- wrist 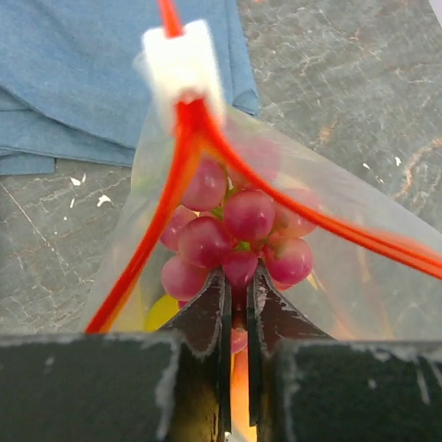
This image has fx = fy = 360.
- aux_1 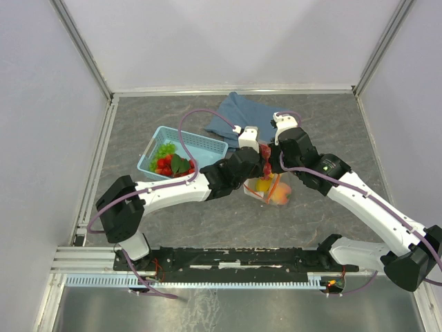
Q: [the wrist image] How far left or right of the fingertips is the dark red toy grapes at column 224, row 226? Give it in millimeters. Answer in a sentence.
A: It comes to 5 millimeters left.
